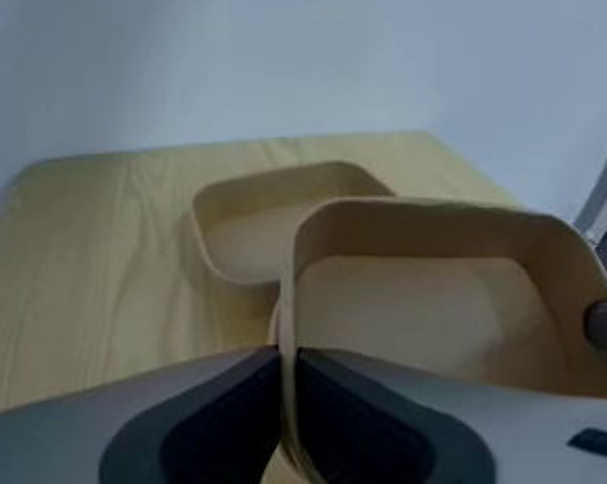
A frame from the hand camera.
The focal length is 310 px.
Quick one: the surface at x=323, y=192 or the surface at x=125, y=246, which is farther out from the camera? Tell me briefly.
The surface at x=323, y=192 is farther.
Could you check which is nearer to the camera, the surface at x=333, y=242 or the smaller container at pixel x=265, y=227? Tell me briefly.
The surface at x=333, y=242 is in front.
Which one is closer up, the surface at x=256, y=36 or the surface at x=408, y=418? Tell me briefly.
Closer: the surface at x=408, y=418
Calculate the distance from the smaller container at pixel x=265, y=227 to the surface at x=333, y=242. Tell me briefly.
~5.2 in
